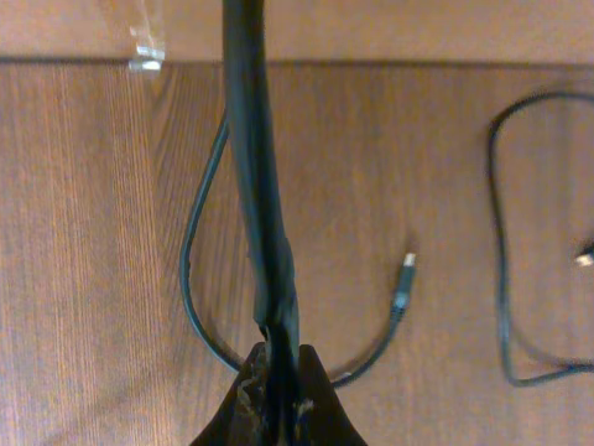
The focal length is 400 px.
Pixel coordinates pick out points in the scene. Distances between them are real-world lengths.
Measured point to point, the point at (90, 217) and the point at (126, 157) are 4.7 cm apart.
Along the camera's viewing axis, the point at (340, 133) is 31.3 cm out.
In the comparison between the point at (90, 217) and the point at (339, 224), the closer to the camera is the point at (90, 217).
